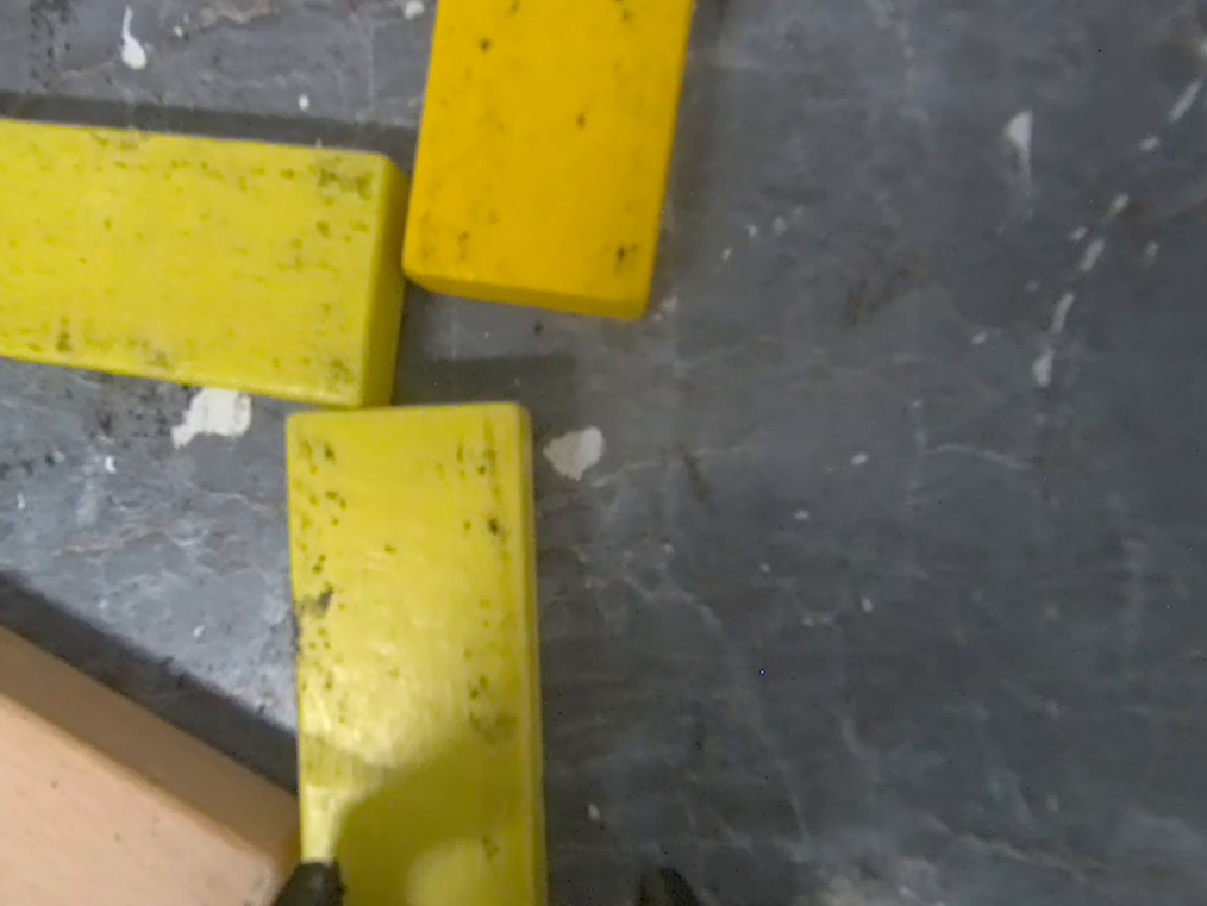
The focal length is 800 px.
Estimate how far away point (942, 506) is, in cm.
9.7
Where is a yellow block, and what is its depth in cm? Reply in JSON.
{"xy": [414, 562], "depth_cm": 9.3}
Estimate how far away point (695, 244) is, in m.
0.102
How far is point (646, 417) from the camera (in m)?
0.103
